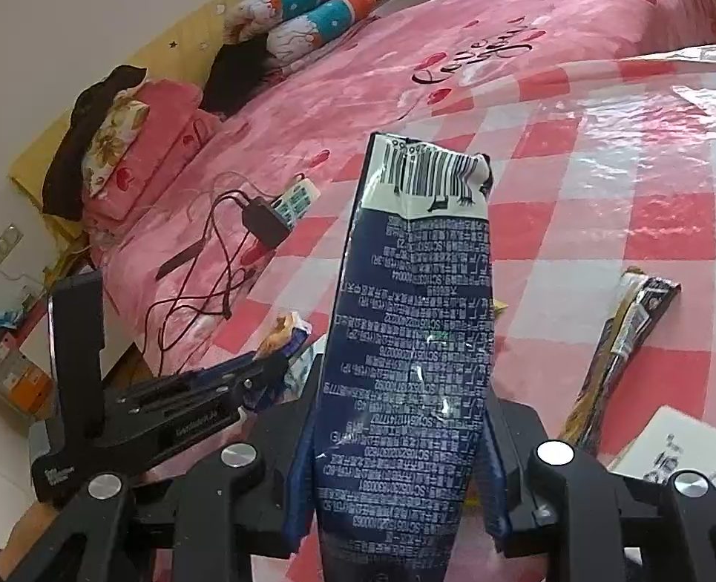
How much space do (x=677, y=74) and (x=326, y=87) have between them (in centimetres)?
117.5

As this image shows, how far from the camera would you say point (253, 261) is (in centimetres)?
73.3

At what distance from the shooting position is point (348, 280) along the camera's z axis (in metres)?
0.102

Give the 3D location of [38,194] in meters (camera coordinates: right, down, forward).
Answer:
(-1.508, -0.404, 1.722)

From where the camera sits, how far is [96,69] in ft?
5.966

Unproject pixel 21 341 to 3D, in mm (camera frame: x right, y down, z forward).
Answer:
(-1442, 247, 1556)

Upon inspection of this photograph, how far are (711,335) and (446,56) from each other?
956 mm

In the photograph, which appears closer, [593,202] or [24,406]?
[593,202]

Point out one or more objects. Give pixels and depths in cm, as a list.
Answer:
- dark blue bag (407,355): 9.8 cm

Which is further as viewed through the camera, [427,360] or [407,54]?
[407,54]

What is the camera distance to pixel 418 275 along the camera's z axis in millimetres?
101

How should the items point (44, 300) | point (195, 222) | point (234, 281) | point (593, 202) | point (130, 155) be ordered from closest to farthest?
point (593, 202) → point (234, 281) → point (195, 222) → point (130, 155) → point (44, 300)

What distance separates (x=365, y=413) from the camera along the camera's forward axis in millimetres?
95

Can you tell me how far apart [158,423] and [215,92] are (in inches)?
84.81

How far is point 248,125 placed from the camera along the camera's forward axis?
1.555m

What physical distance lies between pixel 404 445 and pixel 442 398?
1.3 cm

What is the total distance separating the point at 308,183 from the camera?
0.752 meters

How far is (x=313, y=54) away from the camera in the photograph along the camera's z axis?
1910mm
